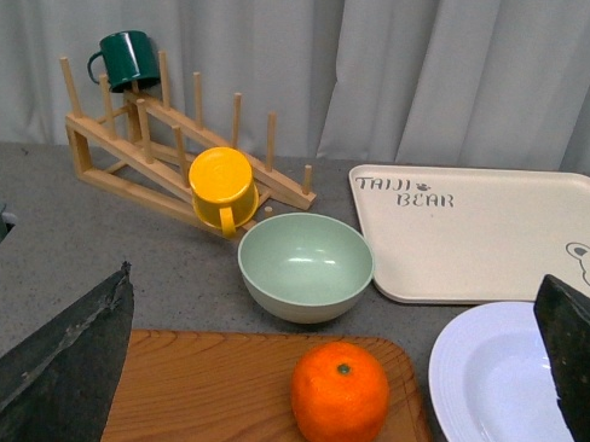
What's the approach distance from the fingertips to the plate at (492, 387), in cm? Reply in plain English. Counting only the direction the gripper points, the plate at (492, 387) is ahead of the jaw tips by 20.7 cm.
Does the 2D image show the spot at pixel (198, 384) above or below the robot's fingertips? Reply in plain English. The spot at pixel (198, 384) appears below the robot's fingertips in the 2D image.
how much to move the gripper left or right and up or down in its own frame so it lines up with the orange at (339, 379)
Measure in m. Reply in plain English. To line the gripper up with the orange at (339, 379) in its own frame, it should move 0.028 m to the right and 0.215 m down.
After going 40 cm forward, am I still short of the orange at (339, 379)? no
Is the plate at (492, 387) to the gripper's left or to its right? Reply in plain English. To bring the tool in line with the plate at (492, 387), nudge it right.
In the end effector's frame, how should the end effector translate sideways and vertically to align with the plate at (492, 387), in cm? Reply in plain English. In the gripper's own frame, pointing the fingers straight at the plate at (492, 387) calls for a shift of 17.4 cm to the right and 29.0 cm down.
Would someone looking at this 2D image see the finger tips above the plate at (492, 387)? Yes.
